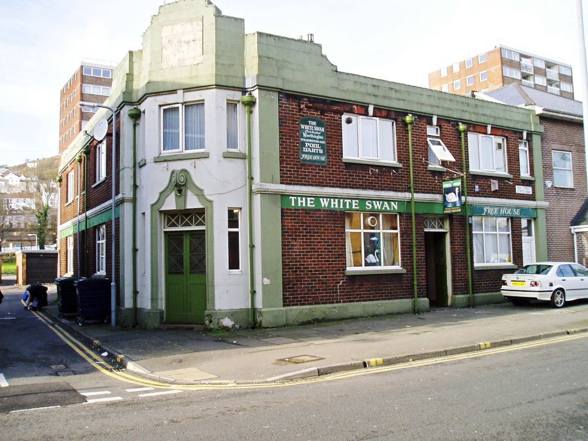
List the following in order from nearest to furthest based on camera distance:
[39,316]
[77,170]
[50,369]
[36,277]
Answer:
[50,369] → [39,316] → [77,170] → [36,277]

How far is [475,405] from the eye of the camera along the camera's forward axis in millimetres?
6352

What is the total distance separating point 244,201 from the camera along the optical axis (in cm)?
1430

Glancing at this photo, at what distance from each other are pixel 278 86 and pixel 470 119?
8.12m

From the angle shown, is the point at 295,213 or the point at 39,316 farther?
the point at 39,316

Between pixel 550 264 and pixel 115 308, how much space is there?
46.3 ft

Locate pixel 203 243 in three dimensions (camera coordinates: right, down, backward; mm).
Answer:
(-2525, 629, -14312)

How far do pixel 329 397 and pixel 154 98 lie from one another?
10752 millimetres

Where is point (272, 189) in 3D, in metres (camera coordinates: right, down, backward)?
(-0.59, -0.85, -14.23)

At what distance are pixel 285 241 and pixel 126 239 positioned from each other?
4.95 metres

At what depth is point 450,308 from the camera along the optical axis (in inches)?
692

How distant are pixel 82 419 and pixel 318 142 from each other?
35.4 ft

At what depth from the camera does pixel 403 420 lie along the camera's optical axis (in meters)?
5.78

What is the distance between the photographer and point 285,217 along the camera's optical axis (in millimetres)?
14484

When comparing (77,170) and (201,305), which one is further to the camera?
(77,170)

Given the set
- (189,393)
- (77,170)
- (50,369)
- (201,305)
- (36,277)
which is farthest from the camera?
(36,277)

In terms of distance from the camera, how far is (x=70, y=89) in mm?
77938

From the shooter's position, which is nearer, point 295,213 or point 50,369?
point 50,369

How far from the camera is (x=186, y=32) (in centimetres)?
1462

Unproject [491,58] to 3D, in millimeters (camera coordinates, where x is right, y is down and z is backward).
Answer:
(28120, -23023, -73188)

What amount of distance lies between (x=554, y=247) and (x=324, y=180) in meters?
11.5

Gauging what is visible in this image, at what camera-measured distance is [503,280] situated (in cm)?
1797

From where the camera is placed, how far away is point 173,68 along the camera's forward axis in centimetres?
1462
